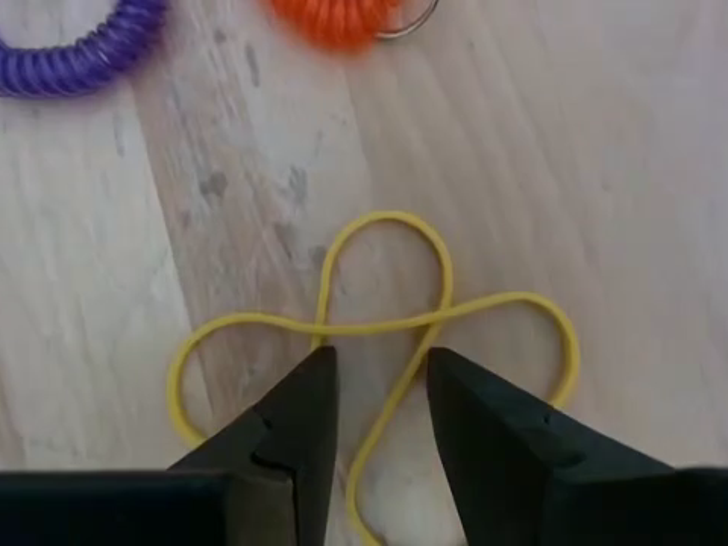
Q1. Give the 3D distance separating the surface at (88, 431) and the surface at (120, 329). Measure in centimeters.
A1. I get 2.4cm.

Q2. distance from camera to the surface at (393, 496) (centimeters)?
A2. Depth: 11.1cm.

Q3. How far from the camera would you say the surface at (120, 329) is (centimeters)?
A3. Its depth is about 10.5cm.

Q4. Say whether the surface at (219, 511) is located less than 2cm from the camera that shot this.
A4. No

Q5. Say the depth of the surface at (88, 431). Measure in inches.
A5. Depth: 4.1in.

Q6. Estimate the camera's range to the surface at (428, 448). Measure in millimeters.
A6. 112mm or so.

